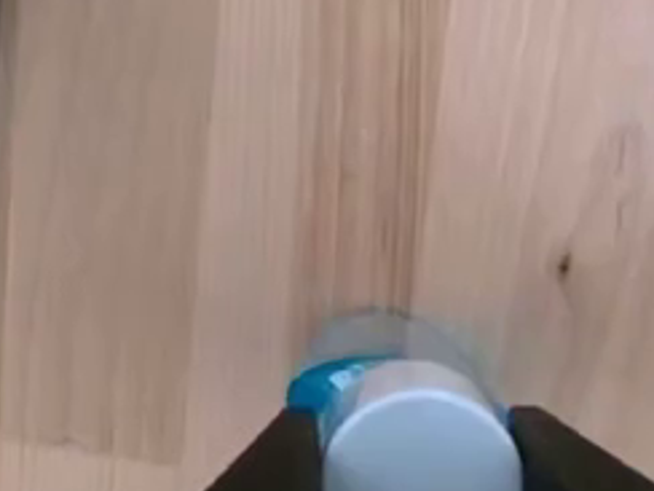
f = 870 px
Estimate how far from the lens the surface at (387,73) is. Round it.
17 cm
